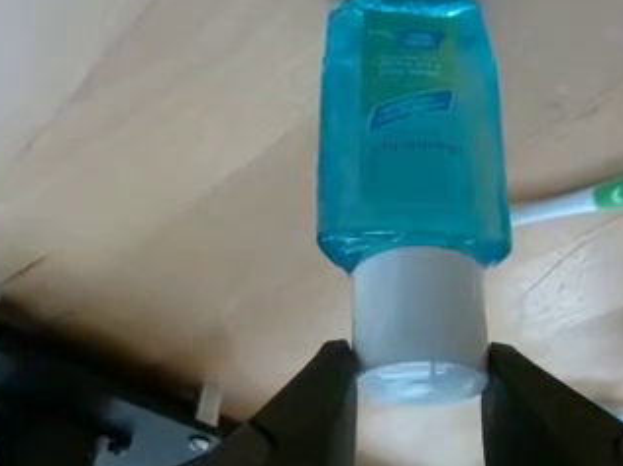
(1) Do you know how wide the white cap is?
A) 0.9 inches
B) 1.3 inches
Solution: A
